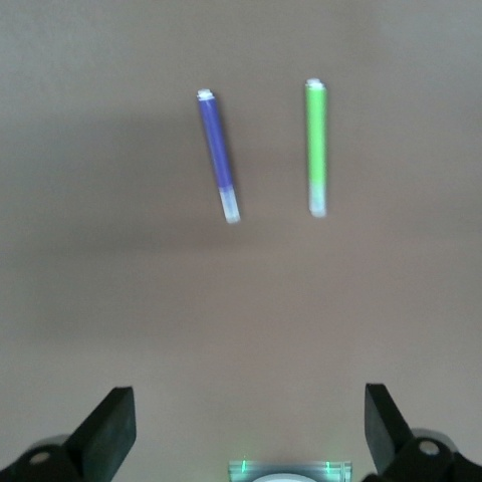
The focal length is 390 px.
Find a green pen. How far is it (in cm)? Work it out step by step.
Position in the image: (316, 149)
Opposite edges: (316, 78), (316, 217)
Size in pixels = 217 - 78 = 139 px
True size ≈ 13.9 cm
Distance from the camera = focal length · true size / size in pixels = 390 · 13.9 / 139 = 39.0 cm
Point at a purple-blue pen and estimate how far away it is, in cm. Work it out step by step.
Position in the image: (217, 155)
Opposite edges: (205, 89), (233, 223)
Size in pixels = √((233 - 205)² + (223 - 89)²) = 137 px
True size ≈ 14.0 cm
Distance from the camera = focal length · true size / size in pixels = 390 · 14.0 / 137 = 39.9 cm
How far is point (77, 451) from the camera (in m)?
0.113
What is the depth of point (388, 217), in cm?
42.5
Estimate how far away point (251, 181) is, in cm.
41.3
